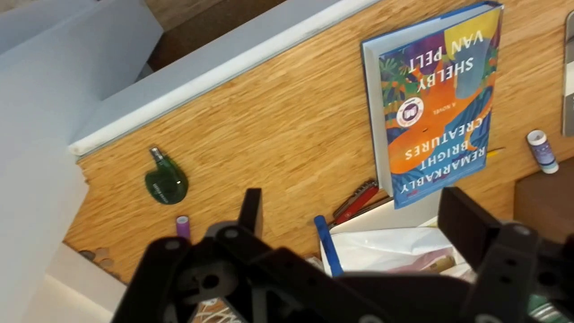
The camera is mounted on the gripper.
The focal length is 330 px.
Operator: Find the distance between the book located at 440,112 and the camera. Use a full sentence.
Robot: The camera is separated from the book located at 440,112 by 41.6 cm.
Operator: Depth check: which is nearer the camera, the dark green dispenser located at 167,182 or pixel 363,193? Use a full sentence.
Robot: Checking the dark green dispenser located at 167,182 against pixel 363,193, the one with less depth is the dark green dispenser located at 167,182.
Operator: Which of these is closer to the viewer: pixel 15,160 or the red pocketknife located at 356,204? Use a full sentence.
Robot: In this photo, of pixel 15,160 and the red pocketknife located at 356,204, the one closer to the camera is pixel 15,160.
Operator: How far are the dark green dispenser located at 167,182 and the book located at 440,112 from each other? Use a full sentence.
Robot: The distance of the dark green dispenser located at 167,182 from the book located at 440,112 is about 36.1 cm.
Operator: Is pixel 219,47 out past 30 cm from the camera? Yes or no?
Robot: Yes
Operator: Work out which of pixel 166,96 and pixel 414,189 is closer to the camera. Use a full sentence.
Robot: Between pixel 166,96 and pixel 414,189, the one closer to the camera is pixel 166,96.
